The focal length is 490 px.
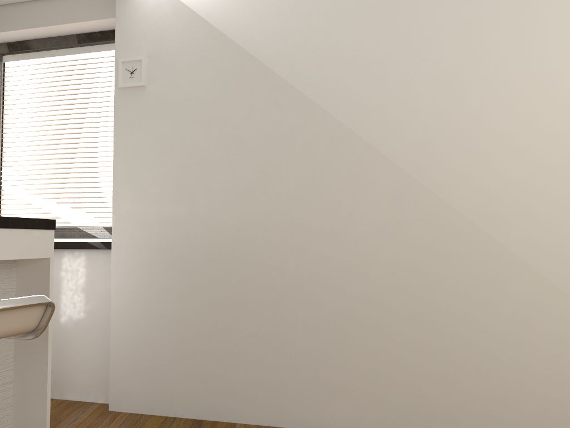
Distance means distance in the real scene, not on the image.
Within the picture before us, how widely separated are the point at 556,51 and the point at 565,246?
966 mm

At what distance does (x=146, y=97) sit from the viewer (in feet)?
9.91

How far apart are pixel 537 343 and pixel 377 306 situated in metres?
0.79

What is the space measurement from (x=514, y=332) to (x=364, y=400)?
834 mm

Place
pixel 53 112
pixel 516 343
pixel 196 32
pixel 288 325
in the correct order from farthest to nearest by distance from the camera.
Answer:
pixel 53 112
pixel 196 32
pixel 288 325
pixel 516 343

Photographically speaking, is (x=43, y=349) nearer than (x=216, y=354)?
Yes

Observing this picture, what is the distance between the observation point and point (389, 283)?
8.55ft

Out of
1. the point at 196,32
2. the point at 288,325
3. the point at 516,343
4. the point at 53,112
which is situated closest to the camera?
the point at 516,343

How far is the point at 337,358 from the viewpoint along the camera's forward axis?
265cm

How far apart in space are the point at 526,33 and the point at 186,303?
233 centimetres

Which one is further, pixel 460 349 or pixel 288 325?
pixel 288 325

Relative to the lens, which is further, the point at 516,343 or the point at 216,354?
the point at 216,354

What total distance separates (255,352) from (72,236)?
5.19 feet

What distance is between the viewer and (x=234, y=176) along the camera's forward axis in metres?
2.85

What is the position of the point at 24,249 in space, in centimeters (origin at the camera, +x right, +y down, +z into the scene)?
(-123, 17, 234)

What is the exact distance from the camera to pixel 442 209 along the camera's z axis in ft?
8.39

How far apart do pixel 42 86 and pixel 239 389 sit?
2.56 meters

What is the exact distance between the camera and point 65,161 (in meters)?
3.51

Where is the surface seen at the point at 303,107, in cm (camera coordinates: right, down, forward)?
(10, -59, 277)

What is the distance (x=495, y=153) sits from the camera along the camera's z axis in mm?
2506

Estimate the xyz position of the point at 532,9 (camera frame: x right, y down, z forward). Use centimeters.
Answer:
(125, -103, 250)

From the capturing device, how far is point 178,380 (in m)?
2.87

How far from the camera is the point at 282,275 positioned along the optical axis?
2.75 metres
